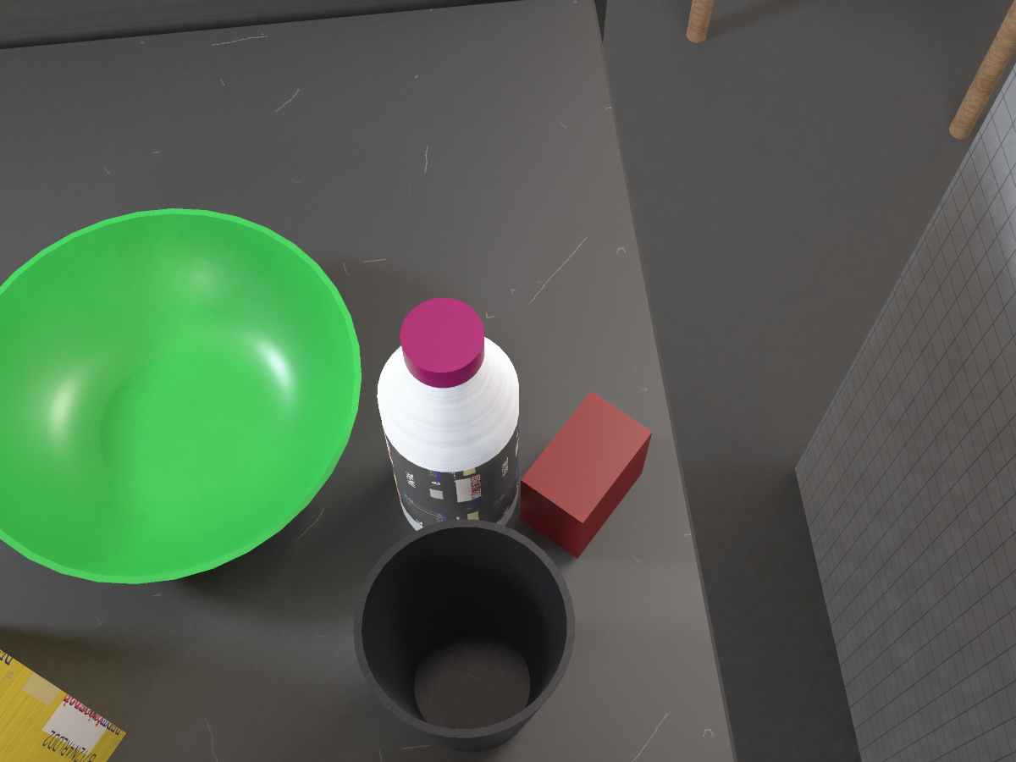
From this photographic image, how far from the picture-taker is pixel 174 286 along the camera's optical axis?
0.627m

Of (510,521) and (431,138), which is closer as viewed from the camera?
(510,521)

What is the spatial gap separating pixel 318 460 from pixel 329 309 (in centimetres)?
7.1

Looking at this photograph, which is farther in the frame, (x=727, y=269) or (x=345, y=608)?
(x=727, y=269)

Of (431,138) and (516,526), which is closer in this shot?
(516,526)

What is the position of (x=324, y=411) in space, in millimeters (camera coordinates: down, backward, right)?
(14, -594, -85)

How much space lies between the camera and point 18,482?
577mm

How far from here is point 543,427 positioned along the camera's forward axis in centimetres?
61.5

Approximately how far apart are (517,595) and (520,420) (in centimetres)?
11.7

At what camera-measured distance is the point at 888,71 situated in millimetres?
1770

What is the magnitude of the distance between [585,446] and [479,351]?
11.7 centimetres

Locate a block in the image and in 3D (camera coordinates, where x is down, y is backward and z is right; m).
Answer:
(583,474), at (0.040, -0.551, 0.032)

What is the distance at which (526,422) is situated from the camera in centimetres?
61.6

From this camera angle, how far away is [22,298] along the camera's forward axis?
1.961ft

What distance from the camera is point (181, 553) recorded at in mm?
567

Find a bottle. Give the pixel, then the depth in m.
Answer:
(450, 417), 0.478 m

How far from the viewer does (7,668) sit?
42.8 cm

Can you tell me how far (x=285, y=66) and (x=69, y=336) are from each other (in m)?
0.198

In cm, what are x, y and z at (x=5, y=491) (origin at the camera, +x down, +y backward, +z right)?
(4.9, -56.8, -22.2)
